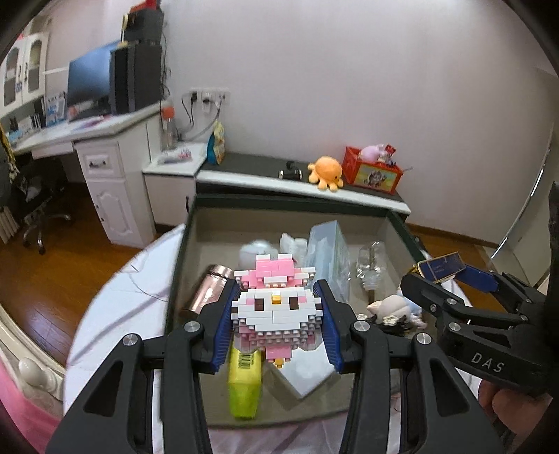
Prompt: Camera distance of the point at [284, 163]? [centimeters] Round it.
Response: ~119 centimeters

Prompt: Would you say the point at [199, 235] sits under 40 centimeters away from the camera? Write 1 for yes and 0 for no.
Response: 1

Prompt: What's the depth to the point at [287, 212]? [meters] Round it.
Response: ~0.27 meters

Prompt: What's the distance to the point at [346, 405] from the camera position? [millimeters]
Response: ~135 millimeters

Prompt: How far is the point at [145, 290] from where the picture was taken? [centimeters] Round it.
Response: ~20 centimeters

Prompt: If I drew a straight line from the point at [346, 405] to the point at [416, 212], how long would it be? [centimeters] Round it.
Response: ~177 centimeters

